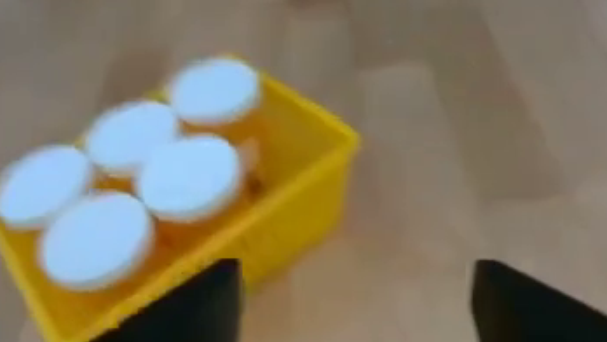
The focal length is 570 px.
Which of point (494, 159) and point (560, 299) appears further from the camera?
point (494, 159)

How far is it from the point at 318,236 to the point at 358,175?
0.158ft

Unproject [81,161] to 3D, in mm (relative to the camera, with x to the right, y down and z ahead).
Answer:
(-98, -4, 247)

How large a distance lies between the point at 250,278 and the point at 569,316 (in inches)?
7.41

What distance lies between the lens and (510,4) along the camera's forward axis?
405 mm

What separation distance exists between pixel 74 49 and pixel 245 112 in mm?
276

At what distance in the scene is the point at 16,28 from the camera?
1.701 feet

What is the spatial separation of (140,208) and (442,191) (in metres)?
0.154

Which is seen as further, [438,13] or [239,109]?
[438,13]

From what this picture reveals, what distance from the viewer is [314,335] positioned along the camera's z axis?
0.804 feet

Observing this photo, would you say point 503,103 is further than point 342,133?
Yes

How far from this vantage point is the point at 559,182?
11.19 inches

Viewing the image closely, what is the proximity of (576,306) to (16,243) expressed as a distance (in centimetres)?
22.6

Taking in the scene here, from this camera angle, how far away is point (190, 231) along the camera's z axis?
0.226m

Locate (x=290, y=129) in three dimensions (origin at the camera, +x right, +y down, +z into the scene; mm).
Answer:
(-7, -20, 283)

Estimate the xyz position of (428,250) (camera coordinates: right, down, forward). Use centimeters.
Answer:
(5.9, 3.8, 26.7)

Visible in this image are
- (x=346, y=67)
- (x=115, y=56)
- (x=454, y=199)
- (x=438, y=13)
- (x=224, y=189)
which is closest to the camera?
(x=224, y=189)

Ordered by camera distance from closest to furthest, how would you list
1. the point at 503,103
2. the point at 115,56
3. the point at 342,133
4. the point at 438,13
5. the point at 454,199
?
the point at 342,133
the point at 454,199
the point at 503,103
the point at 438,13
the point at 115,56

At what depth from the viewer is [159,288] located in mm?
204

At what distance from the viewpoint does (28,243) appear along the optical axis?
24.0 cm

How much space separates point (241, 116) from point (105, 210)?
0.076 meters

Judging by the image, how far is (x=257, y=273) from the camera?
25.6cm

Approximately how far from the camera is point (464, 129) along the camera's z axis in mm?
323
